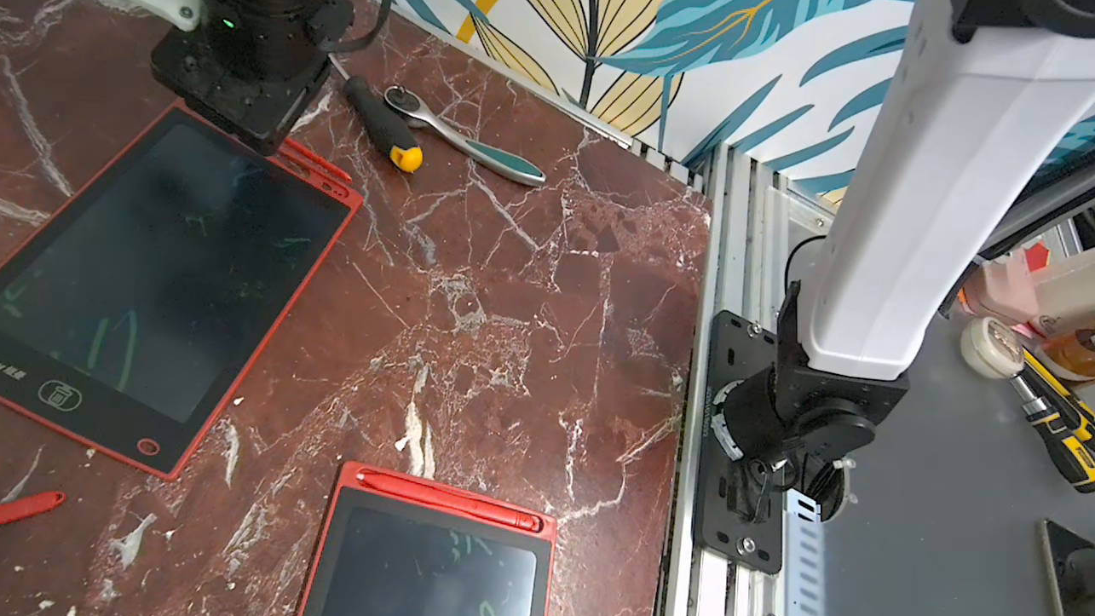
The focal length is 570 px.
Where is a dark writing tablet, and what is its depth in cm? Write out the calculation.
Location: (120, 324)
Edge pixels: (56, 214), (258, 352)
Size in pixels = sqrt((258 - 56)^2 + (352 - 214)^2) = 245 px
True size: about 14.4 cm
Distance from the camera = focal length * true size / size in pixels = 570 * 14.4 / 245 = 33.5 cm
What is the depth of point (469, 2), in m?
0.593
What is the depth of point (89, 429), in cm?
30.9
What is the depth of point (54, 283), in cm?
33.3
